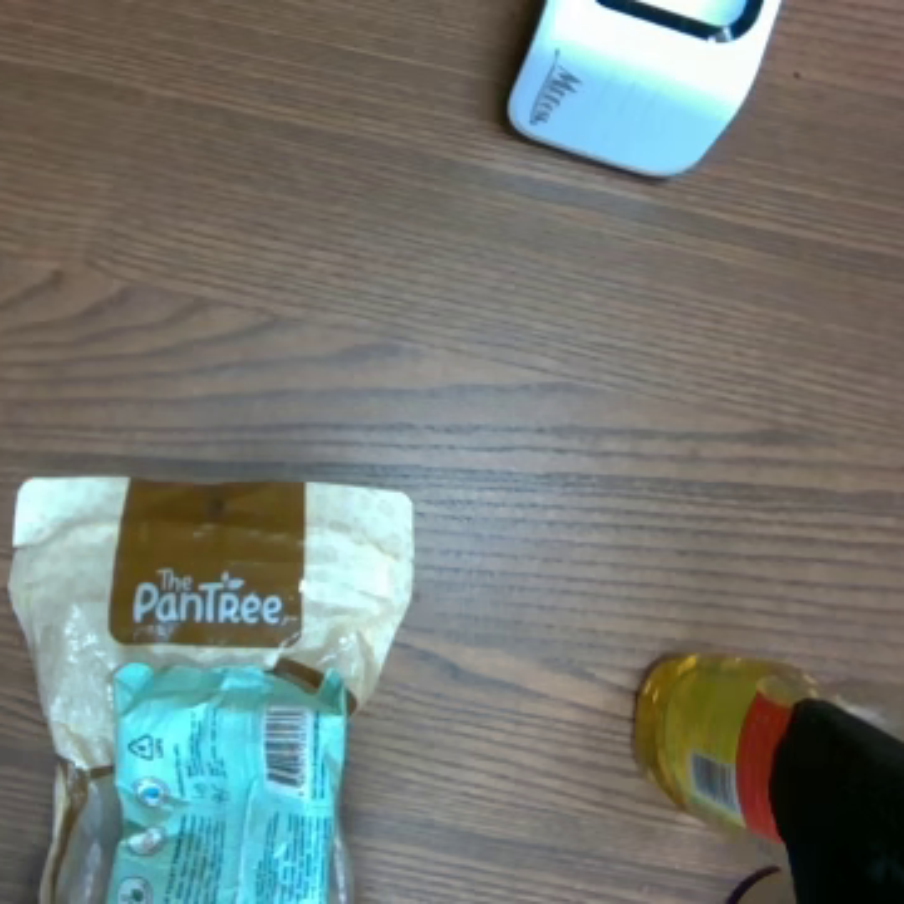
My fingers reach the scanner once I move 4.5 inches to the right, 2.6 inches up and 11.3 inches forward.
The approach depth from the fingertips to the pouch is about 5.8 inches.
Taken left-right from the claw, the pouch is located 2.0 inches to the left.
